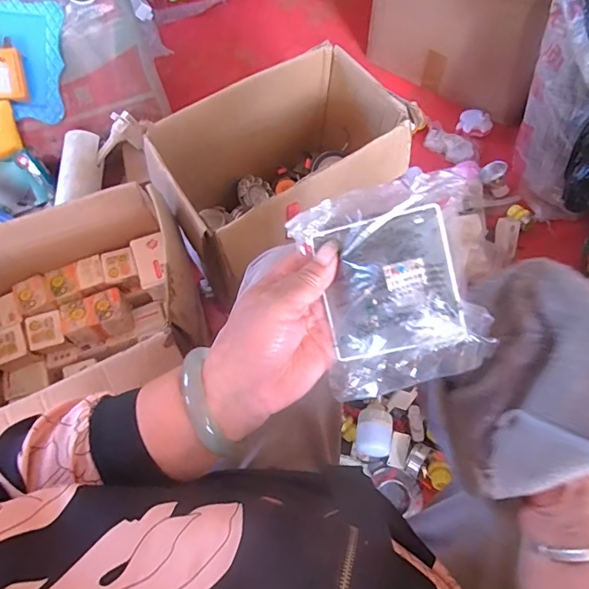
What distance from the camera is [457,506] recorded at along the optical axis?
1.370ft

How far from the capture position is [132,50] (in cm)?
93.6

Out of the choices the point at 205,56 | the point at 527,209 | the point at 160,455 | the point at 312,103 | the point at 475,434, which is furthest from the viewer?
the point at 205,56

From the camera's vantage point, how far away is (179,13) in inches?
48.47

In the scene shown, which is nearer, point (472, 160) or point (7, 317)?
point (7, 317)

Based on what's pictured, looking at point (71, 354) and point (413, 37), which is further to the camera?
point (413, 37)

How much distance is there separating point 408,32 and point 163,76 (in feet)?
1.935

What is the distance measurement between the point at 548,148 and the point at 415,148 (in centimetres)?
28.7

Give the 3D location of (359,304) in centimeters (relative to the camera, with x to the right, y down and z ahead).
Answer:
(4.1, 0.6, 28.4)

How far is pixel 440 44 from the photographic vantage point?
101.6 cm

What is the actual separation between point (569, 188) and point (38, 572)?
2.974 feet

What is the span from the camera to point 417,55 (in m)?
1.071

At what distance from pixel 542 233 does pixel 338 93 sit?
1.799 ft

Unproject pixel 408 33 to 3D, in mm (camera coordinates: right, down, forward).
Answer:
(260, -598, 1038)

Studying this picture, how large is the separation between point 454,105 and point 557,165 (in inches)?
13.87

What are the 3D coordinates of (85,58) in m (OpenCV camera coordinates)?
(-0.420, -0.474, 0.912)

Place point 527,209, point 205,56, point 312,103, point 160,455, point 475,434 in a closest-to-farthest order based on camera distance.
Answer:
point 160,455, point 475,434, point 312,103, point 527,209, point 205,56

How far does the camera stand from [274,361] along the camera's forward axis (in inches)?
10.97

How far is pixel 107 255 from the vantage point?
28.68 inches

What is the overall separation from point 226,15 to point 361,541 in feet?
4.575

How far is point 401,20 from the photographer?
3.346 ft

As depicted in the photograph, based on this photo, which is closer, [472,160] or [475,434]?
[475,434]

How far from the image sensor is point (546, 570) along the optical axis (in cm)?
26.8
